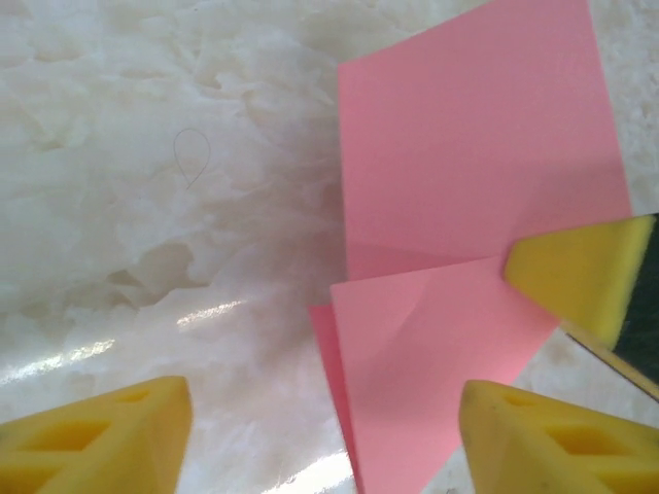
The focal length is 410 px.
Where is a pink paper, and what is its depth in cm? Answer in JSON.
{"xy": [422, 331], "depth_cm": 13.1}
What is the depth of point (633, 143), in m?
0.38
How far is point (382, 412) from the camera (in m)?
0.13
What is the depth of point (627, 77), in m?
0.40
